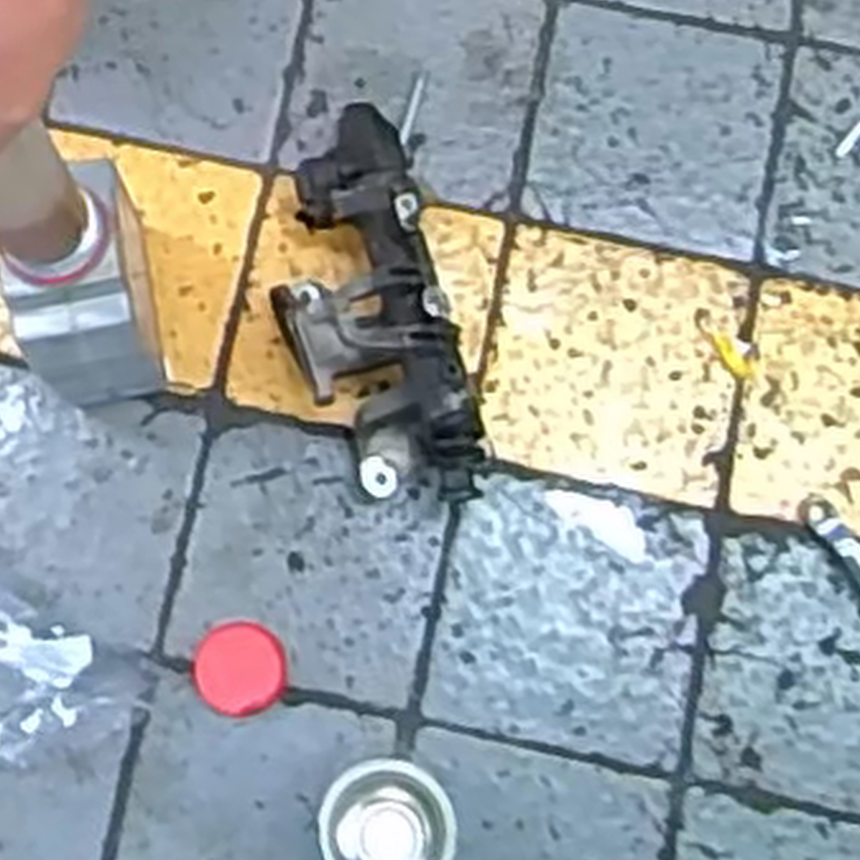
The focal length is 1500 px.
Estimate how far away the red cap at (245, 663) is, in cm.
86.2
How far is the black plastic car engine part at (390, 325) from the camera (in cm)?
87.1
